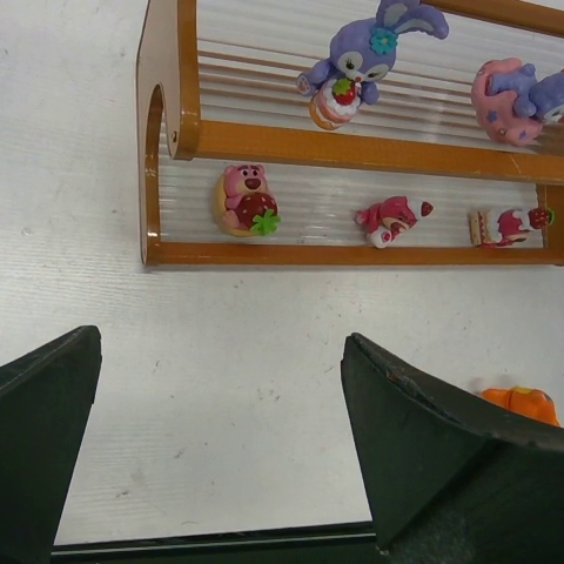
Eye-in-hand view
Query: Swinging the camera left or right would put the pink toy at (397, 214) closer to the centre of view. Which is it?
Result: Right.
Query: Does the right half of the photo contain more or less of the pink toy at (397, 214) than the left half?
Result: More.
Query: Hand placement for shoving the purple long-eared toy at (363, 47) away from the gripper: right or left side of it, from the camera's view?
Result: Left.
